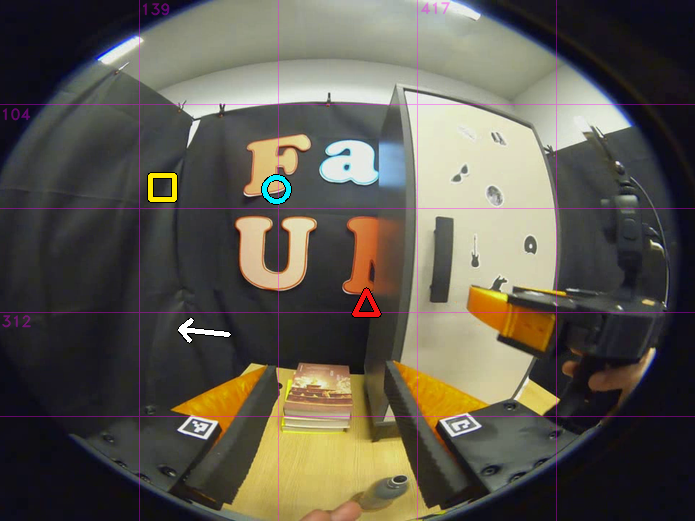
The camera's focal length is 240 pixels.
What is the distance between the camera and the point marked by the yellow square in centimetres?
67.2 centimetres

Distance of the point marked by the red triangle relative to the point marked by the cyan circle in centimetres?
61.5 centimetres

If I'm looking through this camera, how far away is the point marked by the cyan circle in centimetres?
85.9 centimetres

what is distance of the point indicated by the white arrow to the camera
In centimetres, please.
72.1 centimetres

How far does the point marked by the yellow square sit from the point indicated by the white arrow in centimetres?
67.0 centimetres

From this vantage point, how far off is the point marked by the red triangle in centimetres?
83.9 centimetres

